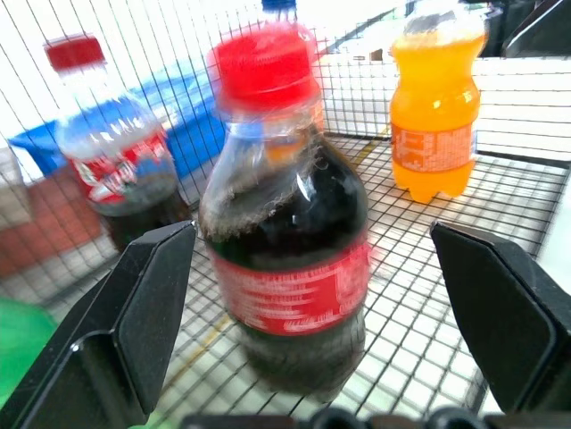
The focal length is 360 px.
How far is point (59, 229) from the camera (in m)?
0.30
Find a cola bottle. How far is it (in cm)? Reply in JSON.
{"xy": [282, 221], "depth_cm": 10.7}
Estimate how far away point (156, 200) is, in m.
0.25
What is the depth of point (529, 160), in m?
0.32
